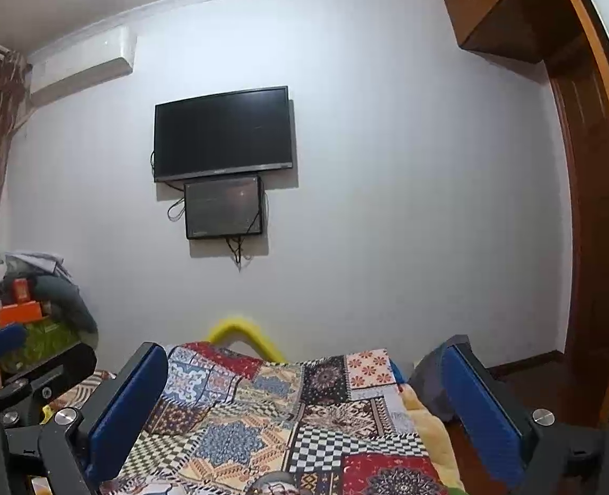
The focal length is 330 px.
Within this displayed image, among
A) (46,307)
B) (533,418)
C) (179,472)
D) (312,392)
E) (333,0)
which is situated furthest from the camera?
(333,0)

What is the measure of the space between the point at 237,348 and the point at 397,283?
0.885 m

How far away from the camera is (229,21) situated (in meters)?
1.555

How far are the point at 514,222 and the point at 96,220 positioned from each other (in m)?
2.388

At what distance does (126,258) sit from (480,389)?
6.040 feet

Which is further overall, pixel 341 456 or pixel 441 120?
pixel 441 120

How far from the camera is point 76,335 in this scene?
1.558m

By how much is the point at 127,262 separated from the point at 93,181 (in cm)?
53.4

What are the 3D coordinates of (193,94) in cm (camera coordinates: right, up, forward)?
(-59.9, 83.9, 157.6)

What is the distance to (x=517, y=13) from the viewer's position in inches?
41.78

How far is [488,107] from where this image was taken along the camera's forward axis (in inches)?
61.93

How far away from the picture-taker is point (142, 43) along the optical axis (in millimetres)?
1556

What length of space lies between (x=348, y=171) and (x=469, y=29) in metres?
1.131

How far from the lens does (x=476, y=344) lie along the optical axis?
1636 millimetres

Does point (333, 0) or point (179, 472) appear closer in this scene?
point (179, 472)

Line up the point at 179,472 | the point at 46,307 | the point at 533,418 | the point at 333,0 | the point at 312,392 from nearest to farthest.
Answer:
the point at 533,418, the point at 179,472, the point at 312,392, the point at 46,307, the point at 333,0

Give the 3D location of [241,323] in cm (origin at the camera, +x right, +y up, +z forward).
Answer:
(-32.1, -38.7, 162.2)

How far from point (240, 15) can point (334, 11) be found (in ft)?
1.809

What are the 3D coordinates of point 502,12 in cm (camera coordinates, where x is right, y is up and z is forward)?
(99.3, 118.5, 109.4)

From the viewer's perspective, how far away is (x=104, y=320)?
1.622 meters

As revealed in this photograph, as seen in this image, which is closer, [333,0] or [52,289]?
[52,289]

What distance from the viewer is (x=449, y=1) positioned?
1.473 meters

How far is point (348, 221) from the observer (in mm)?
1603
